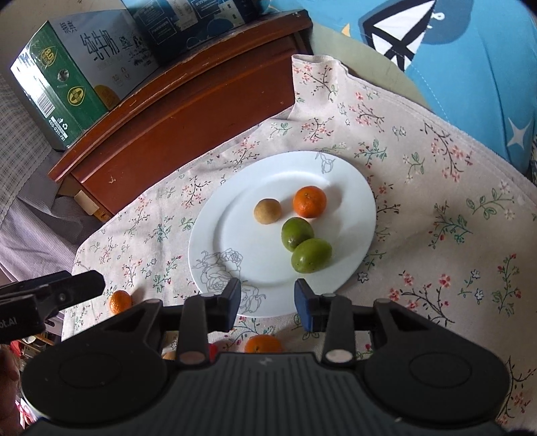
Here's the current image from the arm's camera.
(1) How broad is the white plate at pixel [228, 244] in millimetres? A rough figure will do. Return JSON.
Solution: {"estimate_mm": 203}
(2) How far is the white plate at pixel [228, 244] from where the picture was taken in millimetres? A rough figure will do. Return JSON.
Solution: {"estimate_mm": 276}
(3) What's the camera's distance to the green fruit at pixel [297, 229] in millimetres? A rough figure will do. Return JSON.
Solution: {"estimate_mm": 218}
